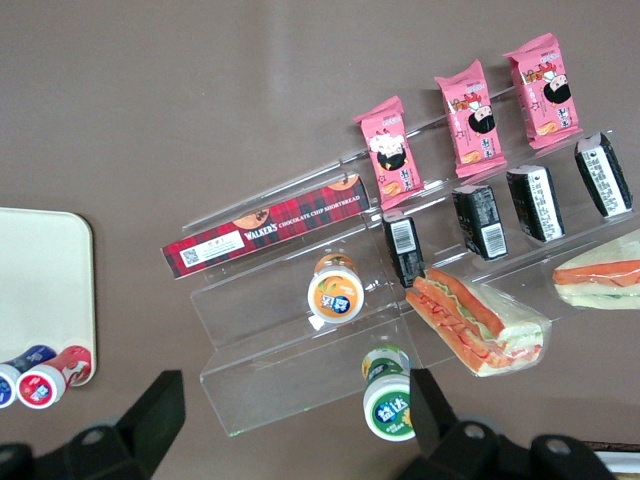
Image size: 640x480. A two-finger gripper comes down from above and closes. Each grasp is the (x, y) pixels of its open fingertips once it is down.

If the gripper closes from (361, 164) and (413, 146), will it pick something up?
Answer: No

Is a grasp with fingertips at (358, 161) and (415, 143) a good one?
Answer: No

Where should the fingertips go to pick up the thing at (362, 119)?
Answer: [[352, 145], [418, 150]]

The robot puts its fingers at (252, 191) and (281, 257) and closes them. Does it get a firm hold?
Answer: Yes

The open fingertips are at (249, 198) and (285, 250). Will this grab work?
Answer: Yes

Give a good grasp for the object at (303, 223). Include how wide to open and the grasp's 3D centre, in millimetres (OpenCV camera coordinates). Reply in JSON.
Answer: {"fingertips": [[258, 199], [277, 249]], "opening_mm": 64, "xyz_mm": [-67, -19, 457]}

